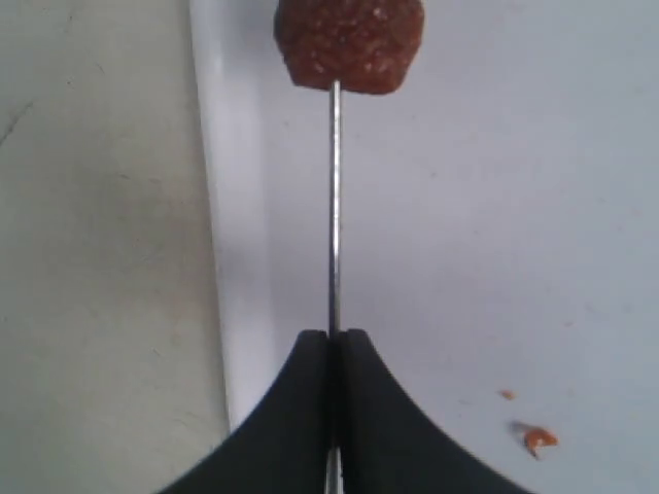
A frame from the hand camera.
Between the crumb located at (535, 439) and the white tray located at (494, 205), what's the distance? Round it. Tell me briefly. The distance is about 7cm.
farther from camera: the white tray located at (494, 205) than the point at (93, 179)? No
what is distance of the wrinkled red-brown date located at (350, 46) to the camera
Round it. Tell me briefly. I'd estimate 10cm.
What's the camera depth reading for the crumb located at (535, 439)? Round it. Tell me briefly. Maybe 14cm.
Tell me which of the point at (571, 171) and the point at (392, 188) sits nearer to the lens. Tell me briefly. The nearer one is the point at (571, 171).
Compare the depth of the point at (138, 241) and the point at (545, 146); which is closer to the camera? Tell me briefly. I'd say the point at (545, 146).
